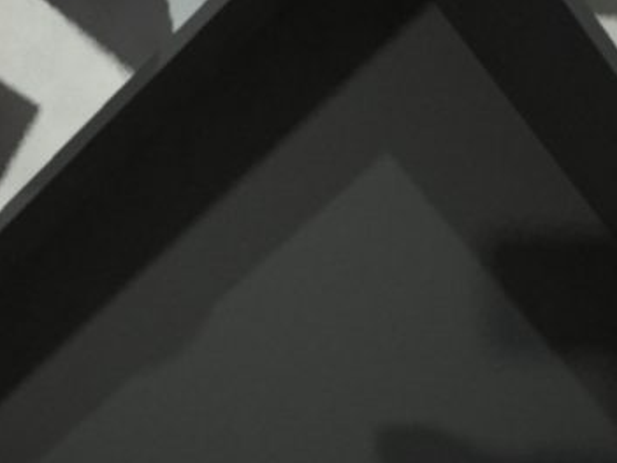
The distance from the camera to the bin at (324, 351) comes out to 20.5 cm.
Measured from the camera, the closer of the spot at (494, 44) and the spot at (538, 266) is the spot at (494, 44).
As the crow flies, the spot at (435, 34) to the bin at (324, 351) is 11.4 cm.
